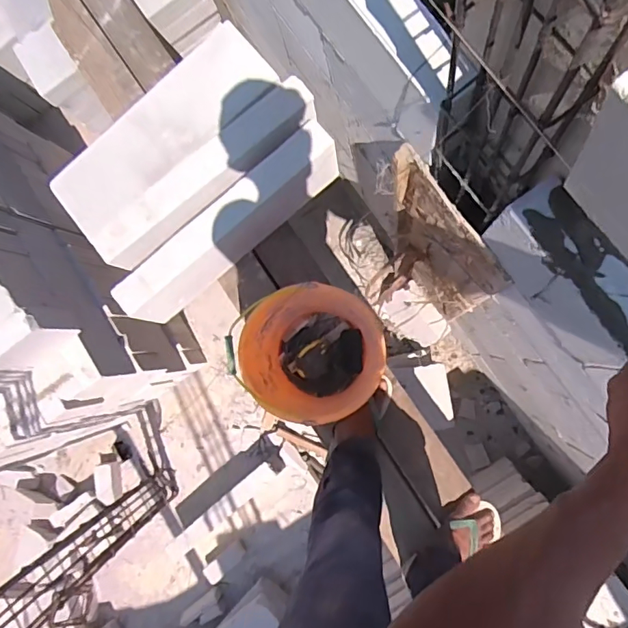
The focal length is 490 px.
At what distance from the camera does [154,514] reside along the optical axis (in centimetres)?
193.3

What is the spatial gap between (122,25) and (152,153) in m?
0.501

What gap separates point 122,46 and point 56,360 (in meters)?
0.886

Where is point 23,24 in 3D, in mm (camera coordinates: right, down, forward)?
(-894, -890, 1511)

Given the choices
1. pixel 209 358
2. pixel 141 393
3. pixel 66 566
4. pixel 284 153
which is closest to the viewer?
pixel 284 153

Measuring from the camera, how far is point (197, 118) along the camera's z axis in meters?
1.154

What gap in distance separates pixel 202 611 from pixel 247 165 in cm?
174.5

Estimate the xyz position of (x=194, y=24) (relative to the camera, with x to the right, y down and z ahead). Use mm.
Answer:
(-370, -896, 1521)

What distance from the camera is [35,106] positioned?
6.931 ft

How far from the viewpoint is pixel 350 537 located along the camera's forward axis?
26.72 inches

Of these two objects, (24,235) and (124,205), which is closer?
(124,205)

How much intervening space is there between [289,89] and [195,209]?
1.105 feet

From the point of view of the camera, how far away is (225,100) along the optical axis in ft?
3.709

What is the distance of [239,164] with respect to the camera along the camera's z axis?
1.104 meters

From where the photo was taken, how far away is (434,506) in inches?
44.99

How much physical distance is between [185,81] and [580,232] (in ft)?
3.133

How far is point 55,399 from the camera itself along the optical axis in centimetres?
141.0

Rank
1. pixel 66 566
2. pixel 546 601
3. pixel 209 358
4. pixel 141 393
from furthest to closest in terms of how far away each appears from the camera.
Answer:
pixel 209 358 → pixel 141 393 → pixel 66 566 → pixel 546 601

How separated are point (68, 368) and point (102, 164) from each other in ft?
1.982

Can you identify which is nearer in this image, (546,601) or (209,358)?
(546,601)

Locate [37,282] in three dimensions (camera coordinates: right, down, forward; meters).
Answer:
(-0.739, -0.083, 1.310)

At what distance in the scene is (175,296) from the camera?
3.836ft
